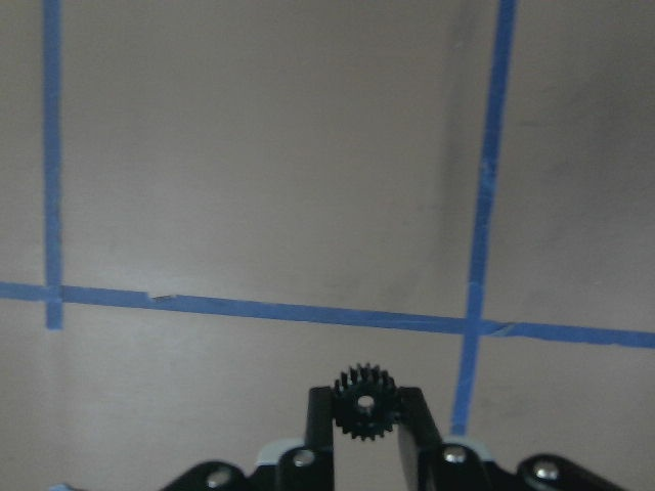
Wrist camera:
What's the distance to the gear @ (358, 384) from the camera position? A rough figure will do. Somewhere near 14 cm.
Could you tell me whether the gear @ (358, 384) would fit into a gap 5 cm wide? Yes
